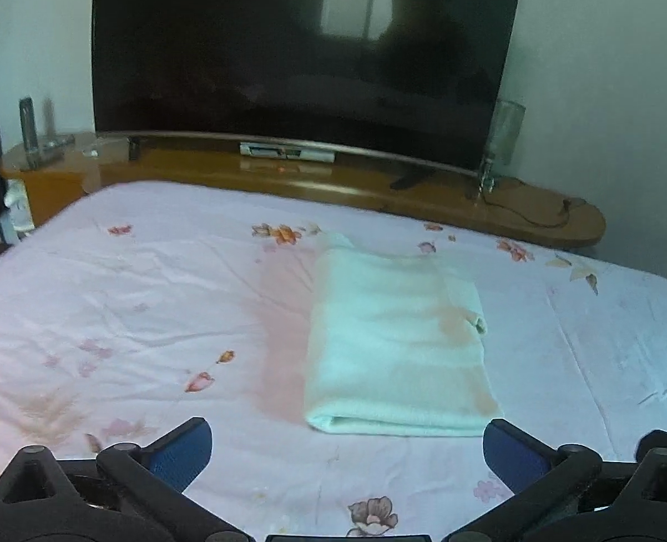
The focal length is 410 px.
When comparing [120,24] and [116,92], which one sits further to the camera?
[116,92]

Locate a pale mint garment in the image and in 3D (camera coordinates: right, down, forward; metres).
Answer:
(397,350), at (0.061, 0.076, 0.394)

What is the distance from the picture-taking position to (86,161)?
3.659 feet

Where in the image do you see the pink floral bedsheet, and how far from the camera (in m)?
(127,327), 0.408 m

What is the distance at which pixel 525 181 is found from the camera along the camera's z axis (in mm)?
1313

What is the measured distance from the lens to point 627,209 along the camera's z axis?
4.158ft

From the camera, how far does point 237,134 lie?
1.131 meters

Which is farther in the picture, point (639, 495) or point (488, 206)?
point (488, 206)

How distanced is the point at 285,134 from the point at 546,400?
0.965 m

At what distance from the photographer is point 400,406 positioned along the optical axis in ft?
1.125

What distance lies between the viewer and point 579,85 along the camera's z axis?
3.603 ft

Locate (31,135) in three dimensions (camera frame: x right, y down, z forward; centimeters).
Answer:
(-118.5, -57.3, 125.7)

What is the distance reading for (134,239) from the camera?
1.827 feet

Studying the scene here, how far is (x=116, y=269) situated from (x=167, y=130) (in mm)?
806

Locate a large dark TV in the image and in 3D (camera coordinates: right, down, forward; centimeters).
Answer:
(305, 50), at (-7.7, -58.1, 98.2)

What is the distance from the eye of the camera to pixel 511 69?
1.130 m

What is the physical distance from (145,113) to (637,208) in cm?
172.6

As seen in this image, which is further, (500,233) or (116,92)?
(116,92)

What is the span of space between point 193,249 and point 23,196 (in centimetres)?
112.7

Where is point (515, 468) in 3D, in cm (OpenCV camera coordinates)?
(5.6, 5.9, 10.8)

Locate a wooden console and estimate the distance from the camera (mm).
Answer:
[349, 183], 1072 mm
